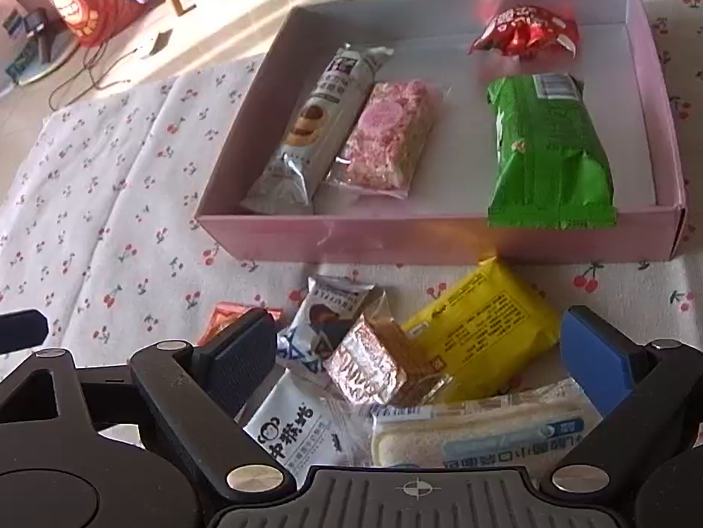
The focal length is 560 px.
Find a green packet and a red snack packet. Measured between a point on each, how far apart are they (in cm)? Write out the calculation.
Green packet: pixel (556, 175), depth ≈ 23.4 cm
Red snack packet: pixel (522, 30), depth ≈ 33.9 cm
Difference in the image plane ≈ 9.3 cm
Depth difference = 33.9 − 23.4 = 10.5 cm
Distance = √(difference in the image plane² + depth difference²) = √(9.3² + 10.5²) = 14.0 cm
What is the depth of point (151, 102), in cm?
46.3
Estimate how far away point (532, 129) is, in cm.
24.4
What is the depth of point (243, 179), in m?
0.328
